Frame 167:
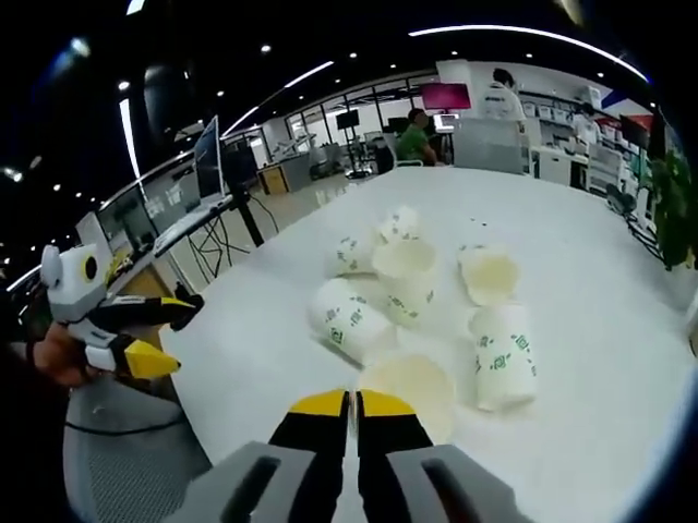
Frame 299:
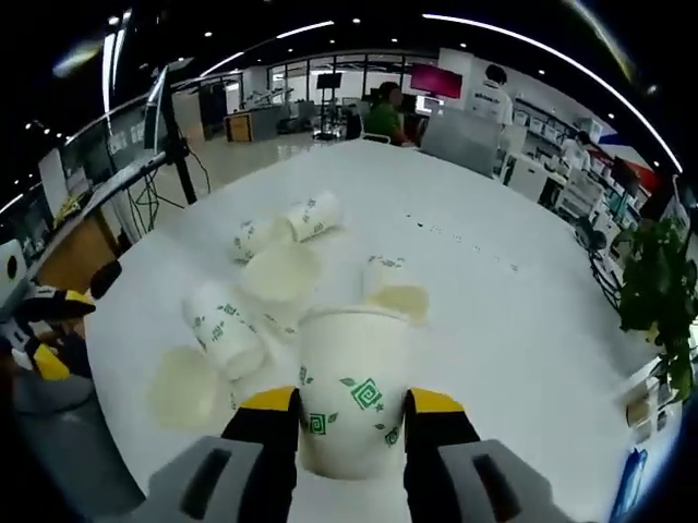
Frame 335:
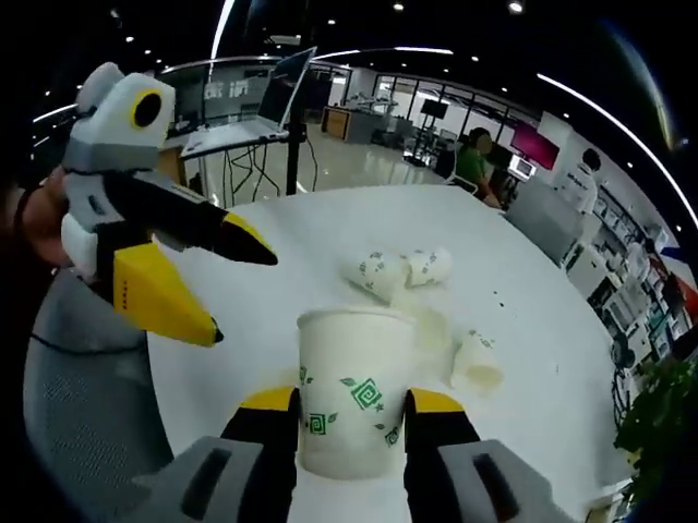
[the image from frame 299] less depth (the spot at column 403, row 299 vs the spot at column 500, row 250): the spot at column 403, row 299
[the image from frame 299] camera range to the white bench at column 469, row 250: 0.4 meters
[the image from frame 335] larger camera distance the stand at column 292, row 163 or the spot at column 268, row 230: the stand at column 292, row 163
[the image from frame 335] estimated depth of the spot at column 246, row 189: 2.0 meters
